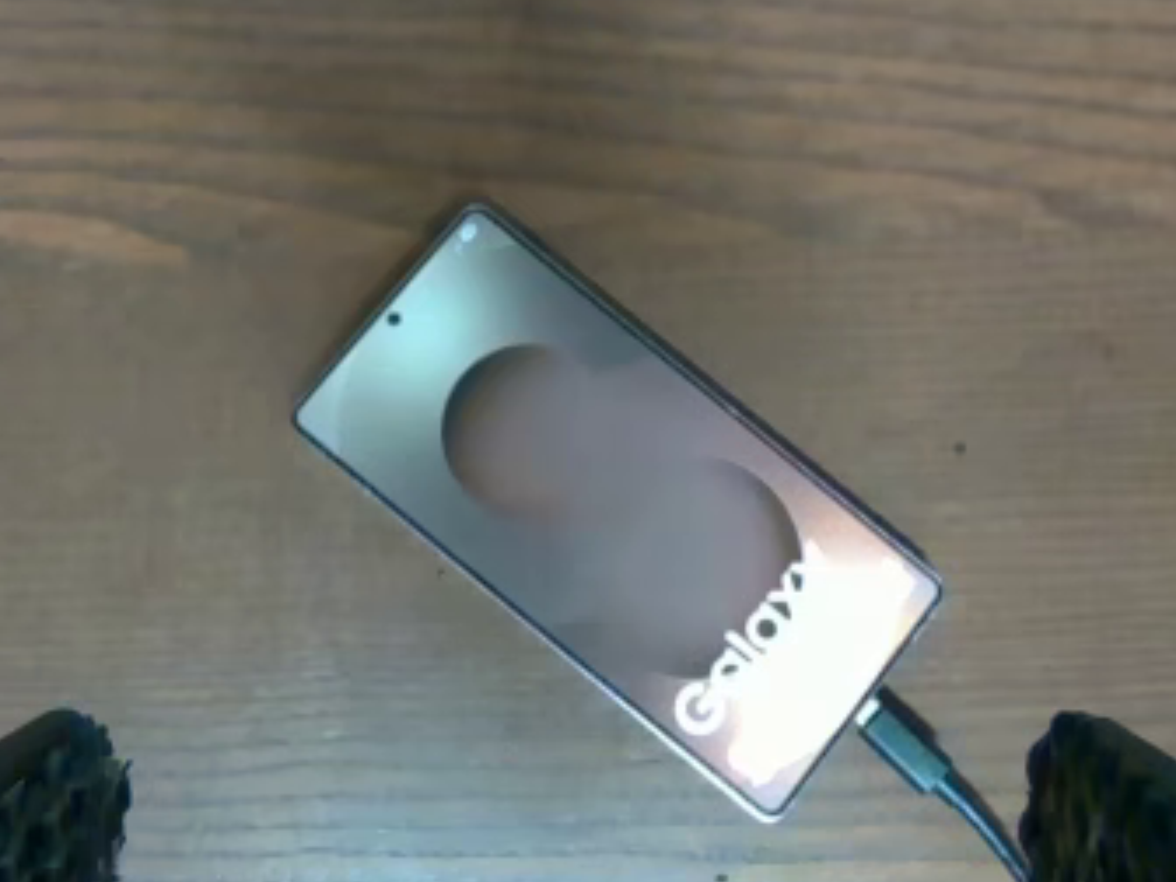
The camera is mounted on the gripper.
Looking at the phone, how wide is it? Roughly is fine.
=> 8 centimetres
Length of the phone? Roughly is fine.
=> 16 centimetres
